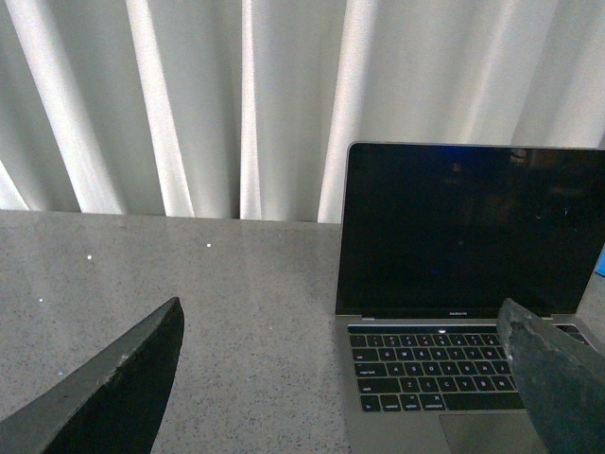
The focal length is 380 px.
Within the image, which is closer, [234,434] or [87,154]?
[234,434]

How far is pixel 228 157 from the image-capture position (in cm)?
60.5

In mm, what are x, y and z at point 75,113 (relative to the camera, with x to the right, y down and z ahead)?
(-330, -172, 543)

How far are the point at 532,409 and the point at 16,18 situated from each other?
2.127 ft

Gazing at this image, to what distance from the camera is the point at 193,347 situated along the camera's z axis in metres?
0.408

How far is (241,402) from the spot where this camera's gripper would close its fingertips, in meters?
0.296

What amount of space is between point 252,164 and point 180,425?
0.364 m

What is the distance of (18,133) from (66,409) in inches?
27.30

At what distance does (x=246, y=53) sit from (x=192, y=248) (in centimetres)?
28.2

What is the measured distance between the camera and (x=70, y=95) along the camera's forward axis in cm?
52.7

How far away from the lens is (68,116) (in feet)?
1.781

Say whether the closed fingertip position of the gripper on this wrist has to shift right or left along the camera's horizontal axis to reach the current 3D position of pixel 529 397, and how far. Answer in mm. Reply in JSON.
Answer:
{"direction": "right", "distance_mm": 45}

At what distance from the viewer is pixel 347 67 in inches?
19.11

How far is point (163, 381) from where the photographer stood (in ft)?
0.284

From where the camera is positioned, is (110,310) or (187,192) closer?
(110,310)

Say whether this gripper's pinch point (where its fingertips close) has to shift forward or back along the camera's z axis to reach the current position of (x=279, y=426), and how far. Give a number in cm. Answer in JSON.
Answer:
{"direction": "forward", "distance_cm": 23.5}

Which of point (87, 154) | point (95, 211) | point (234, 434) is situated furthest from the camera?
point (95, 211)

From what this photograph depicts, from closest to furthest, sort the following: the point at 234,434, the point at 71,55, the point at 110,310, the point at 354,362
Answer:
the point at 234,434
the point at 354,362
the point at 110,310
the point at 71,55

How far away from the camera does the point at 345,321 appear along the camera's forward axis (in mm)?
444

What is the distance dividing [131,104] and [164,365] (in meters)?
0.575

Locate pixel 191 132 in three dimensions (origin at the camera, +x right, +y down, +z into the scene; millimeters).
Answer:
(-162, -145, 548)

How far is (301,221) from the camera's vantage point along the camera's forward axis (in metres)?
0.642

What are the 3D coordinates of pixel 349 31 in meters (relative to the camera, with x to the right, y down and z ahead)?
(0.058, -0.248, 0.463)

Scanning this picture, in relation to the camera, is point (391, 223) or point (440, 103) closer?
point (391, 223)

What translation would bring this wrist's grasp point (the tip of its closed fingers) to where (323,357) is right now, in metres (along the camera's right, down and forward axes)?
(0.014, 0.112, 0.302)

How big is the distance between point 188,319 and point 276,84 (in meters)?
0.325

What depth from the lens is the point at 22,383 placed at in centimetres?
36.3
